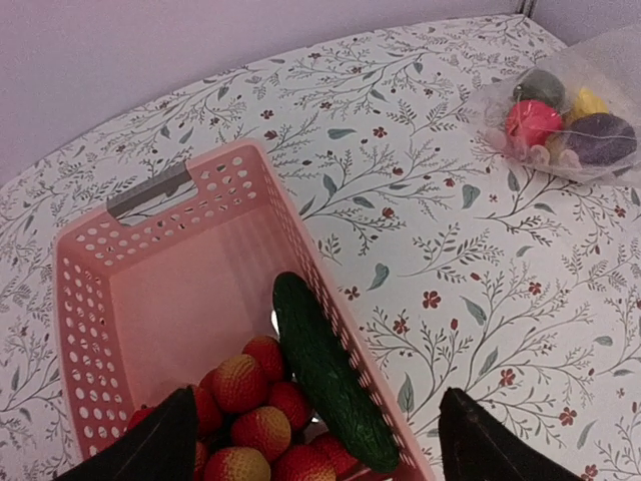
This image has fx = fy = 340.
Operator: Looking from the bottom of the picture upward, is the food seen at (263,430) seen earlier than the dark green cucumber seen at (316,356)?
(a) no
(b) yes
Robot: b
Operator: Should a rope on the pink basket seen at (163,296) be pulled leftwards to centre it in the frame?
(a) yes
(b) no
Robot: b
